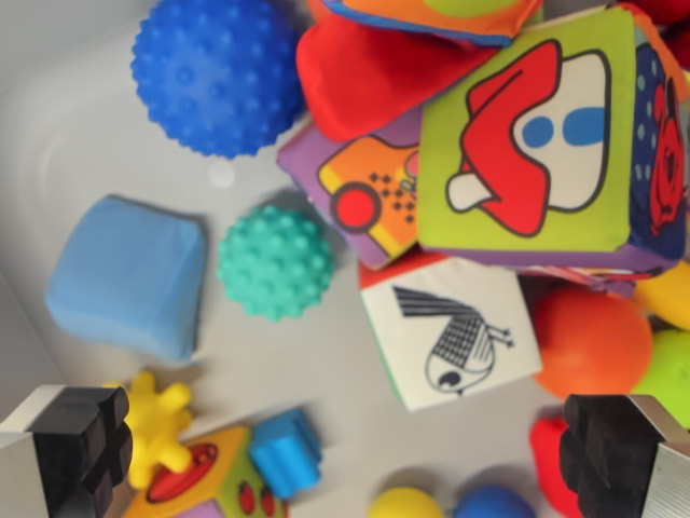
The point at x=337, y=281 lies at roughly 361 mm from the camera.
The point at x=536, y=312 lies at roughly 322 mm from the camera.
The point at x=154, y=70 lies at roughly 251 mm from the camera.
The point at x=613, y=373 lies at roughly 300 mm from the camera.
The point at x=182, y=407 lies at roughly 364 mm from the camera.
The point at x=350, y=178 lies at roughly 261 mm from the camera.
